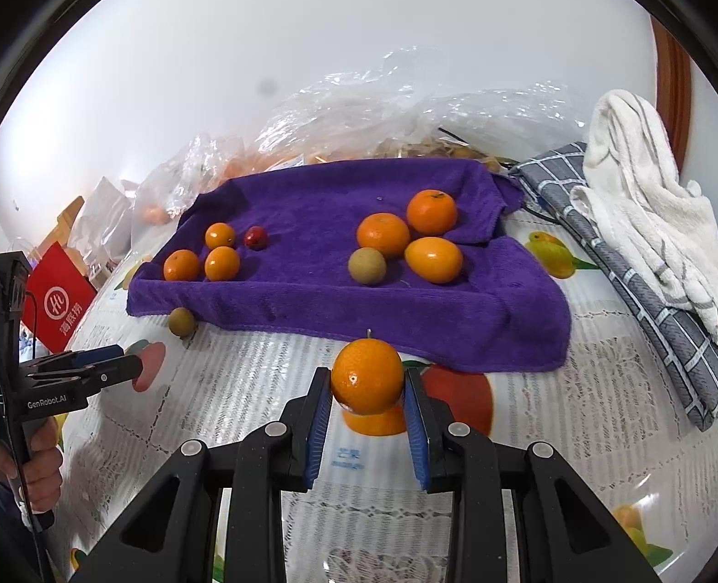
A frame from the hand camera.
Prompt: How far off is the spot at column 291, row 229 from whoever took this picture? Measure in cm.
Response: 27.9 cm from the camera.

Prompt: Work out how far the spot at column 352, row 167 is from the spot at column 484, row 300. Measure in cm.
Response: About 23.4 cm.

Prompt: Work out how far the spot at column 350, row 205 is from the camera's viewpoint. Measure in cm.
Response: Around 29.0 cm.

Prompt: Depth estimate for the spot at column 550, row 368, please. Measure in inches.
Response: It's about 5.2 in away.

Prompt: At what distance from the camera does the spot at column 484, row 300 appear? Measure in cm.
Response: Roughly 13.7 cm.

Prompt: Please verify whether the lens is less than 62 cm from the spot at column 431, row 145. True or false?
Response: True

